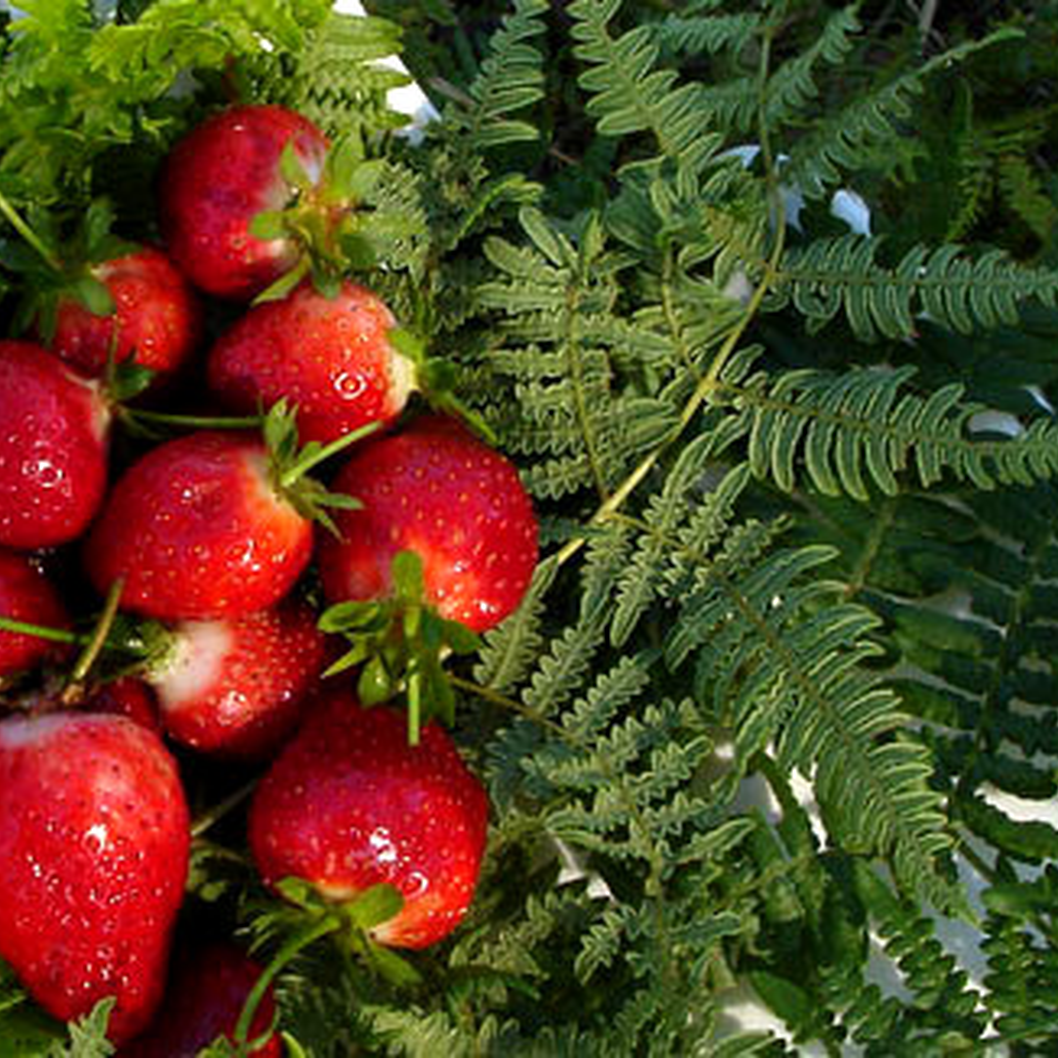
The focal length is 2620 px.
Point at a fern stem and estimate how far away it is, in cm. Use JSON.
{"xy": [712, 365], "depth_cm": 40.9}
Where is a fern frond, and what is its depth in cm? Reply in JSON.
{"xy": [884, 433], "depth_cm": 39.1}
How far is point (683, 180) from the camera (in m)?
0.401
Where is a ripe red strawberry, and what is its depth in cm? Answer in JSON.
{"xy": [69, 858], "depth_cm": 37.0}
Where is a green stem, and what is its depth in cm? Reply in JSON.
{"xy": [196, 420], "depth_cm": 38.6}
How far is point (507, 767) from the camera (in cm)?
39.3
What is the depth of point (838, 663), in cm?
38.0
